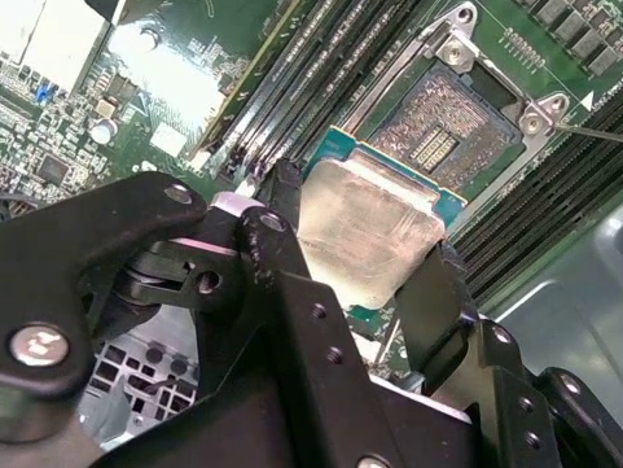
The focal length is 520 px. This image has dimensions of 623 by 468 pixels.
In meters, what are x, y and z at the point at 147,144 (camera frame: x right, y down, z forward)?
(-0.073, -0.039, 0.232)

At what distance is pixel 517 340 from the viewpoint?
25.1 centimetres

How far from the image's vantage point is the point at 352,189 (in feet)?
0.454

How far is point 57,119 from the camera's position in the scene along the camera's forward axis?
226 mm

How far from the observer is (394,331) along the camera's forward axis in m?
0.272

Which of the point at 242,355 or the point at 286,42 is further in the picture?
the point at 286,42

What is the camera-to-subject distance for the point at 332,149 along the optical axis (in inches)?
5.33

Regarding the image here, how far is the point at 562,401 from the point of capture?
0.338 feet

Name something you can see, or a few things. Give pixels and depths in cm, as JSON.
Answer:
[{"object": "cpu", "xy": [365, 228], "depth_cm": 14.5}]

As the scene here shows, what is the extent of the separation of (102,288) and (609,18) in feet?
0.683

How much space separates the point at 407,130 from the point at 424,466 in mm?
168

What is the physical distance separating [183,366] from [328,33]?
0.216 meters

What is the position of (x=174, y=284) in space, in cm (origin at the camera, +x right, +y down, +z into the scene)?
(-2.8, 1.0, 10.4)

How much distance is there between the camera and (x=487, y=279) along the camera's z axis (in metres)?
0.263

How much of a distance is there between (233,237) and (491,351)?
0.061 metres

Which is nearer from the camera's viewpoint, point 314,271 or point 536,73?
point 314,271

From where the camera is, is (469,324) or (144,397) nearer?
(469,324)

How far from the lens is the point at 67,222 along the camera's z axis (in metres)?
0.082
